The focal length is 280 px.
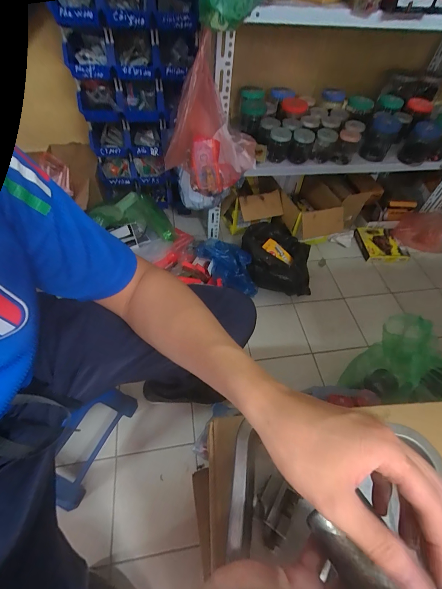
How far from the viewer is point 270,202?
1050mm

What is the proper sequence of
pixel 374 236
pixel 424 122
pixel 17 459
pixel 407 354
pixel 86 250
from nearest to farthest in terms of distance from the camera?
pixel 86 250
pixel 17 459
pixel 407 354
pixel 424 122
pixel 374 236

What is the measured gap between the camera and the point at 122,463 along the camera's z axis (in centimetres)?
68.9

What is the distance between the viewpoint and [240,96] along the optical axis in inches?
37.01

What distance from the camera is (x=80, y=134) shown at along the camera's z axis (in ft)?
3.415

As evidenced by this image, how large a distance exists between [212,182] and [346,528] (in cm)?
85.7

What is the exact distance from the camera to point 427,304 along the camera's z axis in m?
1.007

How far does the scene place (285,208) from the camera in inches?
41.34

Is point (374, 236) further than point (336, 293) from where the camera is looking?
Yes

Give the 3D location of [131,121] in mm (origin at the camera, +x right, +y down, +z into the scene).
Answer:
(-304, -587, 946)

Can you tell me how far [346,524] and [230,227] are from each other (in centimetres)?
107.6

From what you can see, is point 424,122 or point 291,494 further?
point 424,122

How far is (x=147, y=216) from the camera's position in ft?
3.284

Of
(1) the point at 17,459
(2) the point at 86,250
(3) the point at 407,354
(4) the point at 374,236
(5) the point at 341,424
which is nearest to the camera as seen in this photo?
(5) the point at 341,424

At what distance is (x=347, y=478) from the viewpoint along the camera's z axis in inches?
7.00

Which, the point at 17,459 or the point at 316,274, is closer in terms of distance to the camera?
the point at 17,459

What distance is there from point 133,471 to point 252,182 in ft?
3.593

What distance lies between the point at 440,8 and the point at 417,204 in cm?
66.8

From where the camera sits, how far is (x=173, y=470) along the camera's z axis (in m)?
0.687

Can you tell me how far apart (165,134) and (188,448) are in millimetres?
1003

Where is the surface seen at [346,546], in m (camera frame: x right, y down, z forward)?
(0.087, 0.175, 0.193)

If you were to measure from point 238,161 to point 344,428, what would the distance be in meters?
0.739

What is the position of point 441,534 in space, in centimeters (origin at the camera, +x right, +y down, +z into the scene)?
(13.6, 14.8, 17.2)
